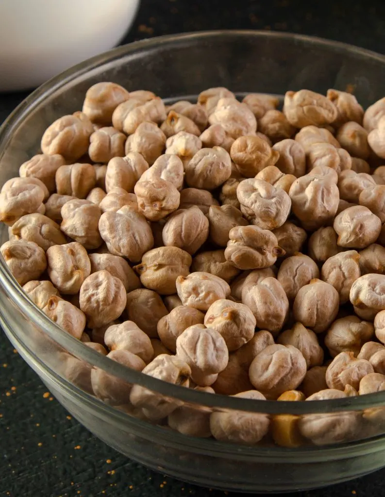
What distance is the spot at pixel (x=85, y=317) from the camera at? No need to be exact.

That's 170 millimetres.

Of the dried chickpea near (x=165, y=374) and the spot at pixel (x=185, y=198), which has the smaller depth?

the dried chickpea near (x=165, y=374)

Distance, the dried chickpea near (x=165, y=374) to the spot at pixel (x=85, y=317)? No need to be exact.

My estimate is 23 millimetres.

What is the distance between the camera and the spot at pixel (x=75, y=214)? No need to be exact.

The spot at pixel (x=75, y=214) sits about 182 millimetres away.

